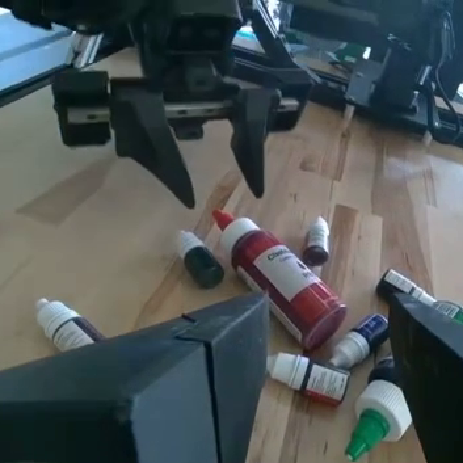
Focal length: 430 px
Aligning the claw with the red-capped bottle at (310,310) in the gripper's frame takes 2 mm to the left and 67 mm down.
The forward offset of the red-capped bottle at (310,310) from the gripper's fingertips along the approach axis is 115 mm.
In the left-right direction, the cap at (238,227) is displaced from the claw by 48 mm to the left.
